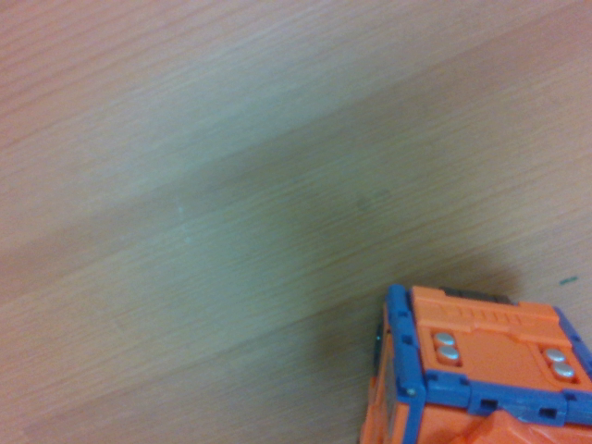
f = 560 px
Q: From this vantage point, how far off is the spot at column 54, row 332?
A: 18.5 cm
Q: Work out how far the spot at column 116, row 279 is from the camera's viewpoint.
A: 17.9 cm
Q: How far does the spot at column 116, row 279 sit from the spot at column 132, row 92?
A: 5.9 cm
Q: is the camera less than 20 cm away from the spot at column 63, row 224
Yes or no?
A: yes
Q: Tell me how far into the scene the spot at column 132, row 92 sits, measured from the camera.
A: 16.3 cm
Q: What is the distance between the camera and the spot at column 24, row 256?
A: 17.7 cm
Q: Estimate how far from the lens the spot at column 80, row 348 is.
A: 18.6 cm
